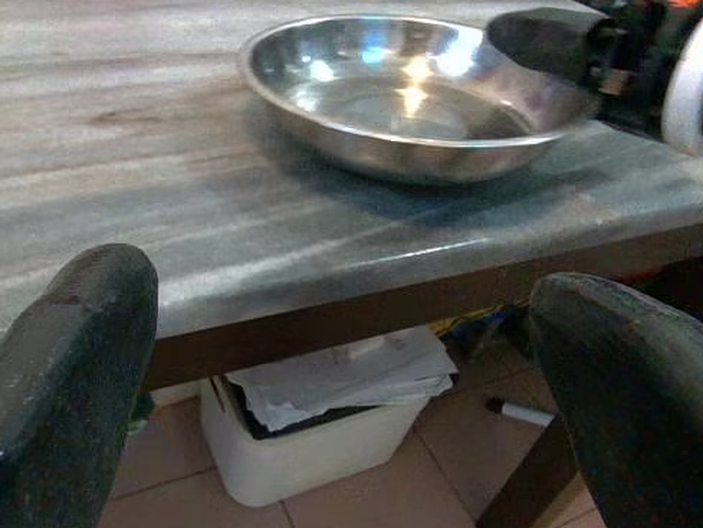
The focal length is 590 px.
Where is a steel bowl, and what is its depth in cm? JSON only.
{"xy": [403, 98], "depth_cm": 30.0}
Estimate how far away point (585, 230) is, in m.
0.249
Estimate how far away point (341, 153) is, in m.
0.230
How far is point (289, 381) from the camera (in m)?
0.723
